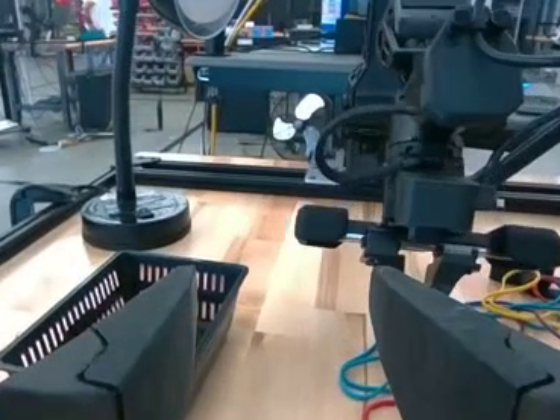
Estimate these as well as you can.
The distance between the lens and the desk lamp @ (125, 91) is 21 inches.
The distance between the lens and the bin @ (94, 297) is 14 inches.
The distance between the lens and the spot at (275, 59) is 43 inches.
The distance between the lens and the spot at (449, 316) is 3 inches.
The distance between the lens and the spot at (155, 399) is 3 inches.
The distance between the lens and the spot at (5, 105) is 144 inches.
